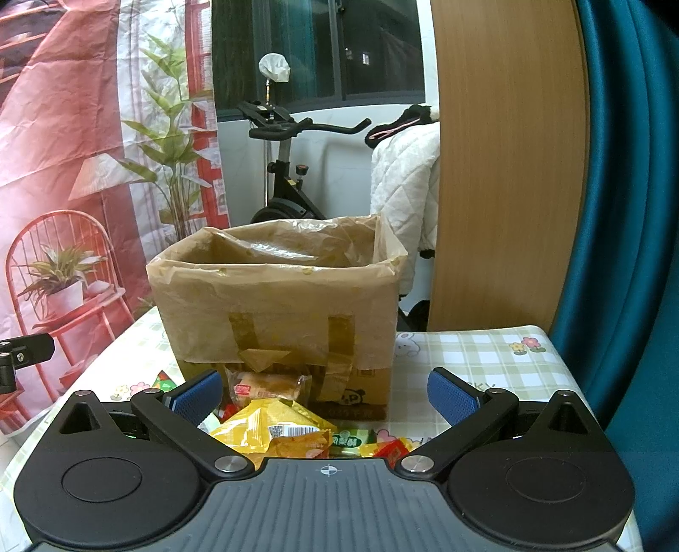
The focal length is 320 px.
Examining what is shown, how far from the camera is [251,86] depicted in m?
1.57

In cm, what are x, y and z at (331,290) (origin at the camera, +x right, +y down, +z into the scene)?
(0.4, -0.8, 31.8)

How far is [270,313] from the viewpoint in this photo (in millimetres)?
342

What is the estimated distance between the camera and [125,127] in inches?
31.03

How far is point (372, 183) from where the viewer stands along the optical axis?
0.94m

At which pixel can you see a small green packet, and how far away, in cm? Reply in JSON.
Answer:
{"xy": [350, 442], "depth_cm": 37.1}

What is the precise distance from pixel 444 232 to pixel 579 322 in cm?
36.4

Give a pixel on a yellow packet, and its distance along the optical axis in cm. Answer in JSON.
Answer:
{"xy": [272, 431], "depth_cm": 25.9}

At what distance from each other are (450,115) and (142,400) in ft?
2.25

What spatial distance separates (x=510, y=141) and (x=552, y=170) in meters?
0.10

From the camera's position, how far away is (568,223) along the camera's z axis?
0.48 meters

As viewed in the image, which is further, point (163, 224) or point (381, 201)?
point (163, 224)

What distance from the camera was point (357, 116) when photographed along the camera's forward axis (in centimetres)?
127.0

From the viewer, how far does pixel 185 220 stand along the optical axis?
3.619ft

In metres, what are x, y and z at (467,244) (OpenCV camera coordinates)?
(0.310, -0.119, 0.648)

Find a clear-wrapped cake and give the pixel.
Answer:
[267, 387]

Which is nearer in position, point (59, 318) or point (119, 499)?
point (119, 499)

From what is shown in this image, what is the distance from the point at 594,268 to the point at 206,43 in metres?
1.42

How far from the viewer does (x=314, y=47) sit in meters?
1.38

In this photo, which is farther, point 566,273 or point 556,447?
point 566,273
